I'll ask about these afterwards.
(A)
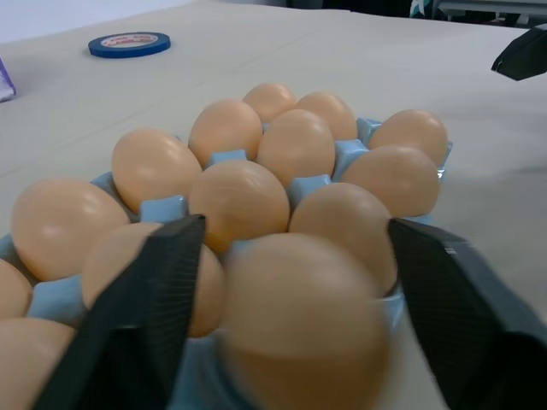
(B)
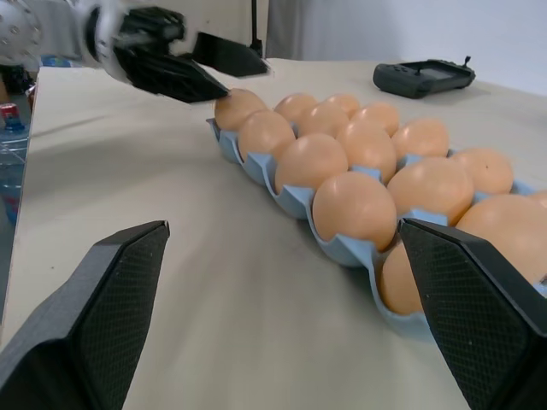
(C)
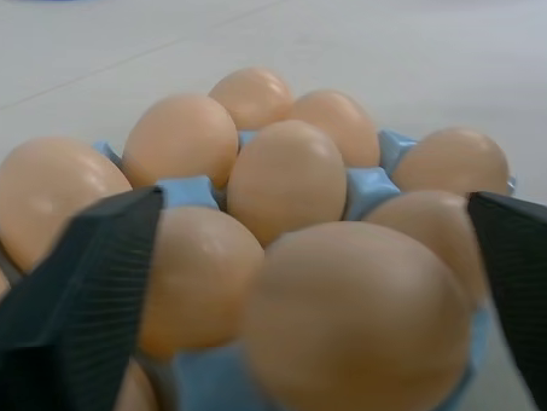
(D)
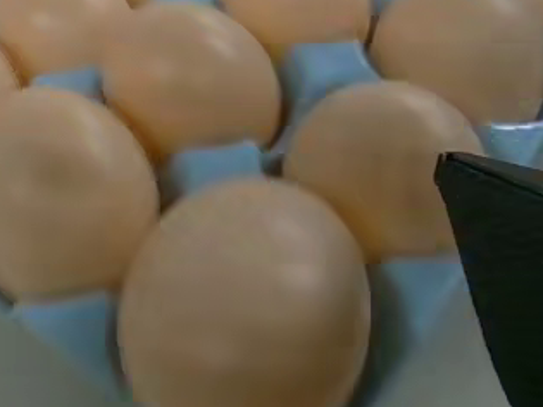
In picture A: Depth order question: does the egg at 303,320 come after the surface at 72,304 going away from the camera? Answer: nope
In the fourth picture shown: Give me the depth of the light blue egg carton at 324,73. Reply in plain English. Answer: Close to 169 mm.
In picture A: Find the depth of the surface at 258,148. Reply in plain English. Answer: Maybe 192 mm.
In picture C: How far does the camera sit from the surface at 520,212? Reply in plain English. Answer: Looks like 81 mm.
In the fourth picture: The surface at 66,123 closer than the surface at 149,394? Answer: nope
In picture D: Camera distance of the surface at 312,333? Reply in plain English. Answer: 101 mm or so.
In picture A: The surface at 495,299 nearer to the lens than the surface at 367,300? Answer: yep
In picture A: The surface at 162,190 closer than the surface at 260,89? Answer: yep
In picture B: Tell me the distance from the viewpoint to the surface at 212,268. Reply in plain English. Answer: The depth is 184 mm.
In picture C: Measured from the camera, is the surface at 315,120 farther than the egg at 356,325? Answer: yep
